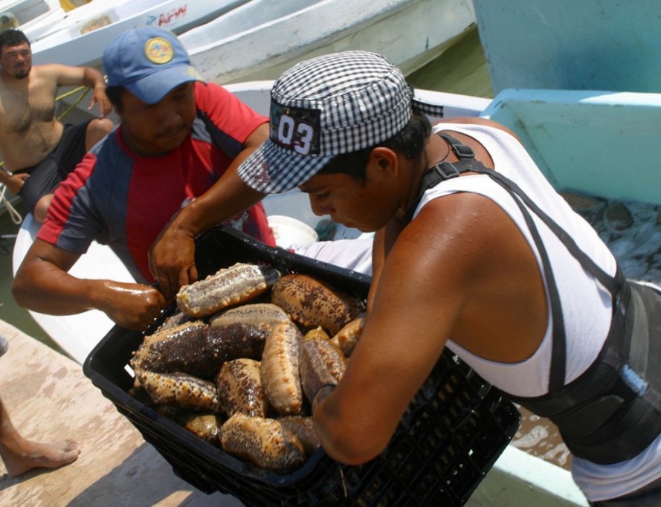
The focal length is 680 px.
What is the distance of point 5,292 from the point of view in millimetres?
8445

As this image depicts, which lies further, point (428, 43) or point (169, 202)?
point (428, 43)

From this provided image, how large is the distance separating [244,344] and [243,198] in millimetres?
714

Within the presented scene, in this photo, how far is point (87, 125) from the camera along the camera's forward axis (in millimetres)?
7195

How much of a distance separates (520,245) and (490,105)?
3057 millimetres

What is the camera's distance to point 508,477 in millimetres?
2604

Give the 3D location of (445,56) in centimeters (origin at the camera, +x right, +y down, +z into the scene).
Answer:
(179, -306, 1048)

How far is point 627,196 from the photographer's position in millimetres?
4488

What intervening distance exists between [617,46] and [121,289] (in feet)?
11.5

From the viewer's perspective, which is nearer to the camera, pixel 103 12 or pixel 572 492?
pixel 572 492

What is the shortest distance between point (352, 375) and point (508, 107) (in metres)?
3.28

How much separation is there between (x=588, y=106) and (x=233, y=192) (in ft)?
7.81

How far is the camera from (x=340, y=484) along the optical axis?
6.04ft

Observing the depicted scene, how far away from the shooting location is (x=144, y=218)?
3.14 metres

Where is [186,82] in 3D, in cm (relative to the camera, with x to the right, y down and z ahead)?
(-64, -76, 302)

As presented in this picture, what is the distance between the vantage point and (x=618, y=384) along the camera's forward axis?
1.79 m

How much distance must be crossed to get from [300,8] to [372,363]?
369 inches

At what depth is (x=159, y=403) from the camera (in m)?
2.37

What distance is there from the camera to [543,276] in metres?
1.61

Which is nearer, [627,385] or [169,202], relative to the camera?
[627,385]

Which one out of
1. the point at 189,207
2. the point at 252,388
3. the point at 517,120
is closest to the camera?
the point at 252,388

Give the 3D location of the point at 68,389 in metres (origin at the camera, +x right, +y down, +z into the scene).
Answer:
(-1.60, 0.83, 4.11)

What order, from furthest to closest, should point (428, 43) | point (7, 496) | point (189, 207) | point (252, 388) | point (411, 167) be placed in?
point (428, 43) → point (7, 496) → point (189, 207) → point (252, 388) → point (411, 167)
